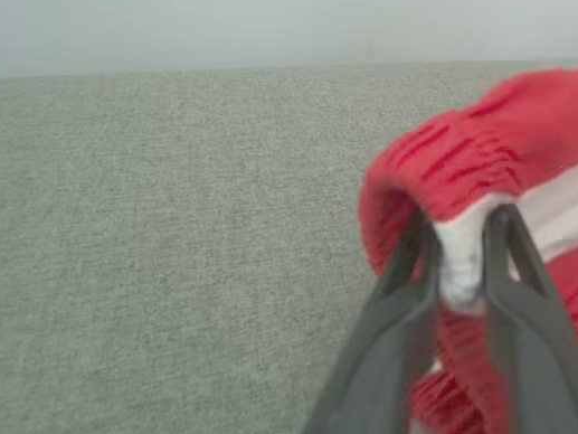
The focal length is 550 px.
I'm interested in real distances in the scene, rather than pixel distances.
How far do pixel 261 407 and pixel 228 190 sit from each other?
0.09m

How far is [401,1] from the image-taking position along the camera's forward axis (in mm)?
422

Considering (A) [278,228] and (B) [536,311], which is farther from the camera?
(A) [278,228]

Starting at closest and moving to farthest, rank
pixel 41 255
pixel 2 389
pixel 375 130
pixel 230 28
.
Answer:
pixel 2 389 < pixel 41 255 < pixel 375 130 < pixel 230 28

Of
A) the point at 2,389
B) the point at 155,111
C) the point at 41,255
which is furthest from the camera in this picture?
the point at 155,111

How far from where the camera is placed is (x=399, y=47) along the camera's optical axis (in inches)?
17.58

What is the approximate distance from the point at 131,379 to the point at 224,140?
107mm

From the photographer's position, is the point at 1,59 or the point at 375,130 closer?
the point at 375,130

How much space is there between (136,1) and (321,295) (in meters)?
0.32

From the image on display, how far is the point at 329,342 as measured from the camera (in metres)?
0.15

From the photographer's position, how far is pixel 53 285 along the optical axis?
0.583 ft

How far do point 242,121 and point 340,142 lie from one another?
0.04 meters

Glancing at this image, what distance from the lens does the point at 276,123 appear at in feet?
0.79

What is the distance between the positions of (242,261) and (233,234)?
0.01 m

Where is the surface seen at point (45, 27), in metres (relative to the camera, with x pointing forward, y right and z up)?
(0.422, -0.161, 0.130)

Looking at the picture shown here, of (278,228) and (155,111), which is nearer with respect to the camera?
(278,228)

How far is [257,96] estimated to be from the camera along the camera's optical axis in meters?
0.27

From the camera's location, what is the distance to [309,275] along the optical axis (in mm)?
173

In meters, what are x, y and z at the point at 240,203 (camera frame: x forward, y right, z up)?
(0.198, -0.015, 0.005)

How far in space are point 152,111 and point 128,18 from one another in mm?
198

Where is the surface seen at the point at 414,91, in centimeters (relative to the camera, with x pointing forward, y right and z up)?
(26.4, 6.1, 6.3)

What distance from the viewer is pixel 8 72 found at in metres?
0.44

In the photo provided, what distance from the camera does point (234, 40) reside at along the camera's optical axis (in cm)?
43.5
